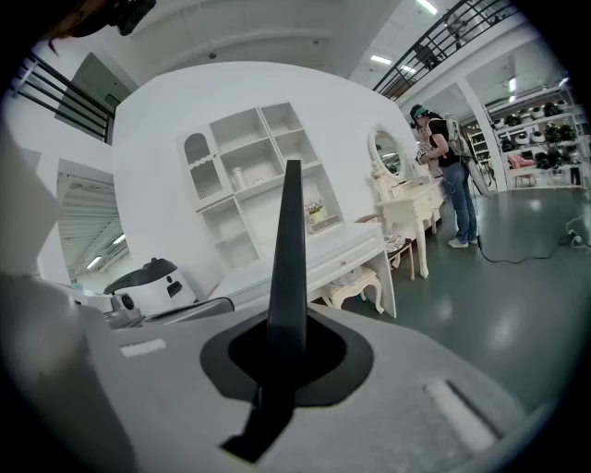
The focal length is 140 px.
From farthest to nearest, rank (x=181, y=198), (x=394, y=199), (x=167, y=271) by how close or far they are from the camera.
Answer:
(x=394, y=199) > (x=181, y=198) > (x=167, y=271)

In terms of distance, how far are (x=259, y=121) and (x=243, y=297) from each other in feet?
4.193

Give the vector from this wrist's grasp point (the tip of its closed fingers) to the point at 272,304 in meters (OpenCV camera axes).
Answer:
(-0.003, -0.017, -0.041)

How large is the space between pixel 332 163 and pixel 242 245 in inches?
45.25

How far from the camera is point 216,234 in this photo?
1.004 m

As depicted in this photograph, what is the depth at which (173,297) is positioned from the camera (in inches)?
28.39

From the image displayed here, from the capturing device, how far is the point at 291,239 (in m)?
0.085

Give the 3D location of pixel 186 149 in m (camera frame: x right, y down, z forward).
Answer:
(-0.811, -0.635, 0.803)

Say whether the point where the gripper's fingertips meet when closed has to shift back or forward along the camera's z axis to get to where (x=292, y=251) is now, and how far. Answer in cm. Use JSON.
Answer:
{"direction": "back", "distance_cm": 2.7}

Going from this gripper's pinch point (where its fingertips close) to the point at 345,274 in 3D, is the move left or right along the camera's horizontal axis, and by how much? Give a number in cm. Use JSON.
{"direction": "right", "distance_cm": 32.9}

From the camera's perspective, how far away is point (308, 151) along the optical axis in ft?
3.466

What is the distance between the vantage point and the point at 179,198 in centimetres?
100.7

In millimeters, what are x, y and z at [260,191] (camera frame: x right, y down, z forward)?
(-276, -351, 1133)

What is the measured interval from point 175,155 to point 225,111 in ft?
2.085

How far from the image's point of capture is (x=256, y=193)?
1.127 metres

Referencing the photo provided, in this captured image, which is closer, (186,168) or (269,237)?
(186,168)

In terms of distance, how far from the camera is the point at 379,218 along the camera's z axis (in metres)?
1.342

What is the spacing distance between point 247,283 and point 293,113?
1309 mm

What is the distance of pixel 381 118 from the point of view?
1.362 meters

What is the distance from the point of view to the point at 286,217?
0.097 meters

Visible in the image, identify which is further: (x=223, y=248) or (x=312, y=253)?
(x=223, y=248)

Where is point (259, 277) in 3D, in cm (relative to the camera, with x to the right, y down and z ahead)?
(-17.0, 21.7, 65.7)

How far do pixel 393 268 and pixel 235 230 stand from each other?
1705 millimetres

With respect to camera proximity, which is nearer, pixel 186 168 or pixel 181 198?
pixel 186 168

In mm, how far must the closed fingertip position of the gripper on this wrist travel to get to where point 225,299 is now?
74

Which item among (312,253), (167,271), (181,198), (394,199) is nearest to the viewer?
(312,253)

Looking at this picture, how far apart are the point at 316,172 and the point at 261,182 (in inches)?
19.56
